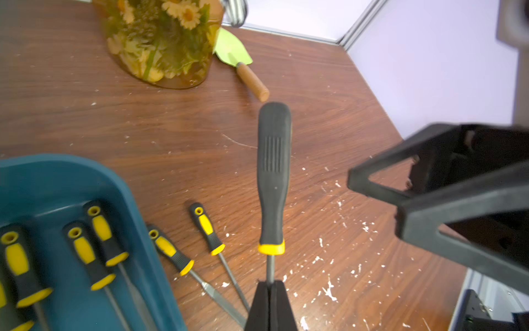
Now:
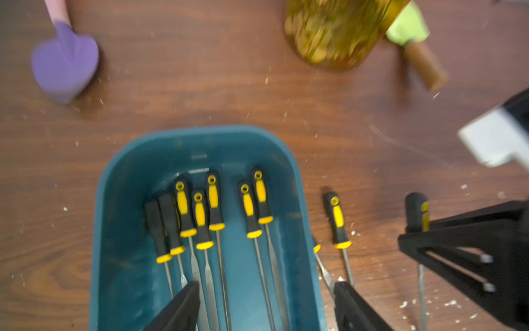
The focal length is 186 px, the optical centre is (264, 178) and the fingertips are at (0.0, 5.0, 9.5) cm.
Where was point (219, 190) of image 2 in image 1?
[30, 246]
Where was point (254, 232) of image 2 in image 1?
[102, 280]
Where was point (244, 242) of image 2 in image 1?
[89, 297]
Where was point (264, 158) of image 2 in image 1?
[96, 189]
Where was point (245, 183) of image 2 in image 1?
[75, 225]
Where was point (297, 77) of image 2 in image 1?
[135, 97]
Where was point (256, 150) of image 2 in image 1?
[80, 182]
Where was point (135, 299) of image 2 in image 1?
out of view
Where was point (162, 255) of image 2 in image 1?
out of view
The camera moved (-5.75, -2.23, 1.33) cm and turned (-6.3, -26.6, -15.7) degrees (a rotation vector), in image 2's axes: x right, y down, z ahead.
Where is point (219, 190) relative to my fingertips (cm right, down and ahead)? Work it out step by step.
Match in image 1: (30, 246)
Lens distortion: small
Corrected for the turn = (30, 246) rotated by (6.3, 26.6, 15.7) degrees = (175, 172)
Shift in x = 175 − 219 = -44 px
Pixels from centre = 175 − 264 = -89 px
Depth = (focal length × move right − pixels from centre × move ahead) ÷ shift = (186 × (-5.75) − (-89) × 1.33) ÷ (-44) = (-1069.5 − (-118.37)) ÷ (-44) = -951.13 ÷ (-44) = 21.6 cm
Right of the camera = (x − centre x) × depth ÷ focal length = (219 − 264) × 21.6 ÷ 186 = -5.2 cm
Down from the camera = (y − centre y) × depth ÷ focal length = (190 − 178) × 21.6 ÷ 186 = 1.4 cm
From the fingertips = (right, down, depth) − fingertips = (-5.2, 1.4, 21.6) − (0.0, 5.0, 9.5) = (-5.2, -3.6, 12.1) cm
Between the fingers? no
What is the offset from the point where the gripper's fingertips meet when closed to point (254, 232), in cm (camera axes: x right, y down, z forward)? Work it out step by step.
Match in image 1: (102, 280)
Lens distortion: small
Corrected for the turn = (102, 280) rotated by (6.3, 26.6, 15.7) degrees = (206, 210)
Shift in x = 206 − 254 = -48 px
Pixels from centre = 206 − 264 = -58 px
Depth = (focal length × move right − pixels from centre × move ahead) ÷ shift = (186 × (-5.75) − (-58) × 1.33) ÷ (-48) = (-1069.5 − (-77.14)) ÷ (-48) = -992.36 ÷ (-48) = 20.7 cm
Right of the camera ≈ -1.1 cm
Down from the camera ≈ 5.5 cm
From the fingertips = (right, down, depth) − fingertips = (-1.1, 5.5, 20.7) − (0.0, 5.0, 9.5) = (-1.1, 0.5, 11.2) cm
Between the fingers? no
